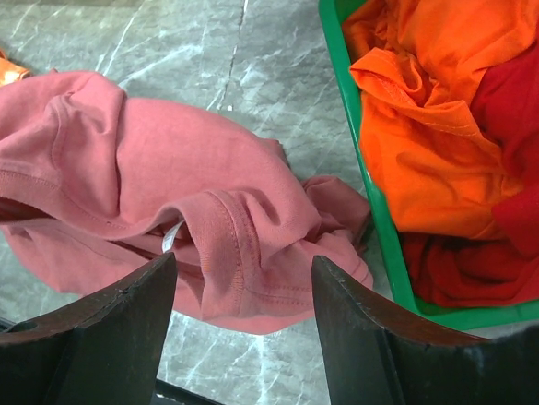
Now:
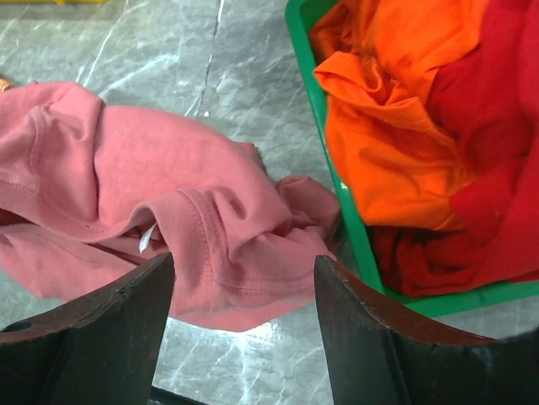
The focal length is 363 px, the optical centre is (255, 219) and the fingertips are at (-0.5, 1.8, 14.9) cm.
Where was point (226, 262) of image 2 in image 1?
[257, 269]
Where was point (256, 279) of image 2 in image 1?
[288, 287]
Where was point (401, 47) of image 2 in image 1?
[444, 45]
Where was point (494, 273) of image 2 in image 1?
out of view
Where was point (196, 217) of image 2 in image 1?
[228, 221]
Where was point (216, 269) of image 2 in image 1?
[248, 276]
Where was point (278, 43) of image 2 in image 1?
[307, 36]
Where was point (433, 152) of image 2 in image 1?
[473, 158]
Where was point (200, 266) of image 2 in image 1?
[231, 272]
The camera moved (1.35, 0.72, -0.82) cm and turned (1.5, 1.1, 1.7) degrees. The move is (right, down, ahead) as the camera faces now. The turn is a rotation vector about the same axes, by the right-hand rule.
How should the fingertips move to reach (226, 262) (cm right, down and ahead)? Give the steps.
In image 1: (257, 269)
Lens distortion: small
Without the rotation = (257, 269) rotated by (-1.5, -1.1, -1.7) degrees = (252, 279)
Shift in x = 252 - 226 = 26 px
Pixels from centre = 252 - 255 = -3 px
Depth = (focal length * move right - pixels from centre * move ahead) / shift = (363 * 1.35 - (-3) * (-0.82)) / 26 = (490.05 - 2.46) / 26 = 487.59 / 26 = 18.8 cm
Right of the camera = (x - centre x) * depth / focal length = (226 - 255) * 18.8 / 363 = -1.5 cm
Down from the camera = (y - centre y) * depth / focal length = (262 - 219) * 18.8 / 363 = 2.2 cm
Offset = (right, down, depth) - fingertips = (-1.5, 2.2, 18.8) - (-0.5, 1.8, 14.9) = (-1.0, 0.4, 3.9) cm
Between the fingers? no
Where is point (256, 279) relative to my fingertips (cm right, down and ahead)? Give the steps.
In image 1: (288, 287)
Lens distortion: small
Without the rotation = (288, 287) rotated by (-1.5, -1.1, -1.7) degrees = (283, 296)
Shift in x = 283 - 256 = 27 px
Pixels from centre = 283 - 255 = 28 px
Depth = (focal length * move right - pixels from centre * move ahead) / shift = (363 * 1.35 - 28 * (-0.82)) / 27 = (490.05 - (-22.96)) / 27 = 513.01 / 27 = 19.0 cm
Right of the camera = (x - centre x) * depth / focal length = (256 - 255) * 19.0 / 363 = 0.1 cm
Down from the camera = (y - centre y) * depth / focal length = (279 - 219) * 19.0 / 363 = 3.1 cm
Offset = (right, down, depth) - fingertips = (0.1, 3.1, 19.0) - (-0.5, 1.8, 14.9) = (0.6, 1.3, 4.1) cm
Between the fingers? no
